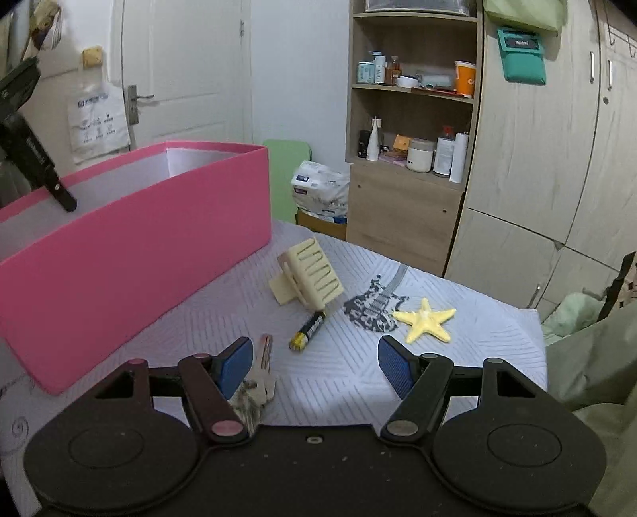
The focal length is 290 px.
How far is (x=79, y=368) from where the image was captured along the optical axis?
159 millimetres

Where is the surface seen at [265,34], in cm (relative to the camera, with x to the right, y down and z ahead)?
(-28.1, -137.2, 124.3)

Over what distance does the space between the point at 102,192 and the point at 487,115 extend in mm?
958

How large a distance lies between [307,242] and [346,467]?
0.186 meters

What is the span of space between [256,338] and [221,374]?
122 millimetres

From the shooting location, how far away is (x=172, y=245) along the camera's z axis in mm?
213

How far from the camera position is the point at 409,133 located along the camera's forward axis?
1104 mm

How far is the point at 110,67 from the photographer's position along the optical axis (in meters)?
0.801

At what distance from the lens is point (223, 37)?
1.175 metres

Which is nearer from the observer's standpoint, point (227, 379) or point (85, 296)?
point (227, 379)

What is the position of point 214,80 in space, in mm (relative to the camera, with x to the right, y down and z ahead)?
(-547, -1064, 1280)

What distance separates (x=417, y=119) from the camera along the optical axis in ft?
3.453

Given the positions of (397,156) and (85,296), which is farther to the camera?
(397,156)

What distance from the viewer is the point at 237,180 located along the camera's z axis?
0.823 ft

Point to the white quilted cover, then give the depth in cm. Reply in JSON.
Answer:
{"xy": [342, 378], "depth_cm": 19.0}

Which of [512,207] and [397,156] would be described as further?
[397,156]

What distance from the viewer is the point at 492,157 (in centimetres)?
73.6

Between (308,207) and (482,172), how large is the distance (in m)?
0.885
